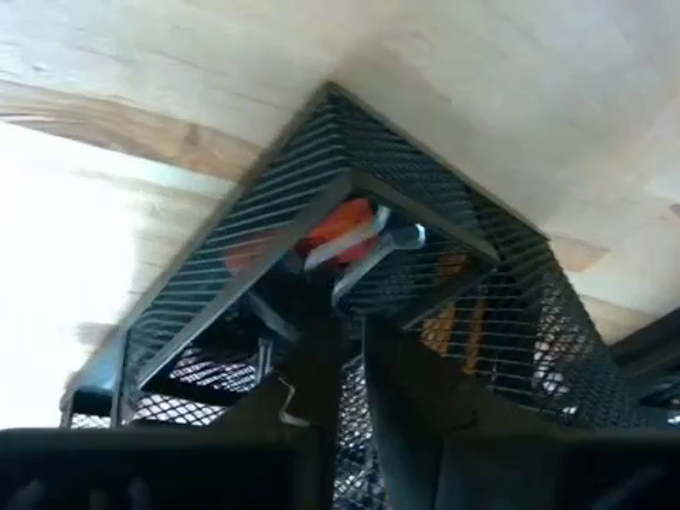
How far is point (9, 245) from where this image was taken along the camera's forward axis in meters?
0.135

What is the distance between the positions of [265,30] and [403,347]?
72mm

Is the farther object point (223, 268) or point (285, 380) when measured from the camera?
point (223, 268)

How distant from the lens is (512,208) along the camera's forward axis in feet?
0.515

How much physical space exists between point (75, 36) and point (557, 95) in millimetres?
116

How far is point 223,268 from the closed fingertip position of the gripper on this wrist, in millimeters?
43

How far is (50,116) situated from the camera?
105 mm

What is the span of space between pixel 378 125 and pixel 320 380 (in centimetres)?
7.1

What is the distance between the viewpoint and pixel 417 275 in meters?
0.122

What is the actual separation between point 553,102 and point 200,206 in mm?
102

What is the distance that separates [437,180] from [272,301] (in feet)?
0.181

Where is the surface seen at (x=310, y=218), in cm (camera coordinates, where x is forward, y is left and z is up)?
(10.0, 0.6, 0.8)

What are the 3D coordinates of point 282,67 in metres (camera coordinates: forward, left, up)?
(0.105, 0.013, 0.043)

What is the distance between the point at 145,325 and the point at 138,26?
0.324ft

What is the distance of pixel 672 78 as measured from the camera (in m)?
0.125

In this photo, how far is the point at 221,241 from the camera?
0.128 meters

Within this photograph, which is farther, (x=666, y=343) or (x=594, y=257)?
(x=666, y=343)

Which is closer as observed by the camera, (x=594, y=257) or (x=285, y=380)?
(x=285, y=380)

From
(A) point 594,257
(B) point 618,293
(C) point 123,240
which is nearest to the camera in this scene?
(C) point 123,240

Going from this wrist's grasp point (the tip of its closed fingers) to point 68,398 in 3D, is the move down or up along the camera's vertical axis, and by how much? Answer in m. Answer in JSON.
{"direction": "down", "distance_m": 0.050}

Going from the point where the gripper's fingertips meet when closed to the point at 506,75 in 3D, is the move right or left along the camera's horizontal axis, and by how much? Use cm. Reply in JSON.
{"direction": "right", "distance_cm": 3.6}

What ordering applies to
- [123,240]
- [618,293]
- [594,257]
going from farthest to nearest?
[618,293] > [594,257] > [123,240]

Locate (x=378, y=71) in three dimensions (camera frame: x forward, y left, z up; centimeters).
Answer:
(11.0, -0.9, 4.4)

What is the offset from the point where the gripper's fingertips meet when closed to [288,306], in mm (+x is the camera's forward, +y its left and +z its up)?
(19, 20, 5)

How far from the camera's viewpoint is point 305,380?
0.236 feet

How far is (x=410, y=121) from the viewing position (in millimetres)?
122

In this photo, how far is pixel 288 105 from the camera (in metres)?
0.113
